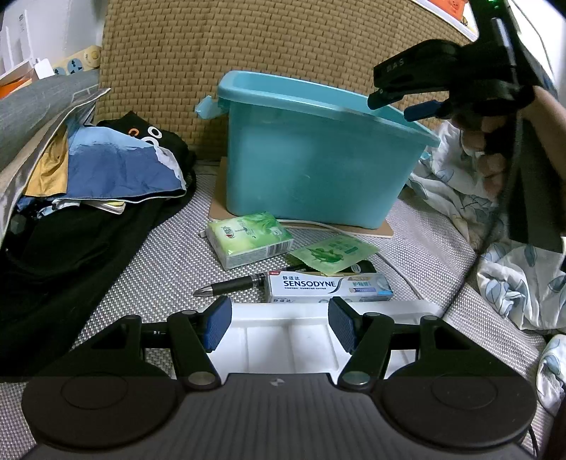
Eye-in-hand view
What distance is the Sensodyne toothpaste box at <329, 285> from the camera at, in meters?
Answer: 0.228 meters
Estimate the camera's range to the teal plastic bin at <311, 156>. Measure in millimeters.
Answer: 266 millimeters
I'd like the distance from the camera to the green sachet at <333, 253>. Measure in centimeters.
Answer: 27.5 centimeters
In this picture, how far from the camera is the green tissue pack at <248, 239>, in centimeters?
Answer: 25.5 centimeters
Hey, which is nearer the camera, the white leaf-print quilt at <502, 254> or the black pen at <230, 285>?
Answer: The black pen
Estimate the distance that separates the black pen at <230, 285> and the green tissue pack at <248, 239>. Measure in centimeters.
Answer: 5.1 centimeters
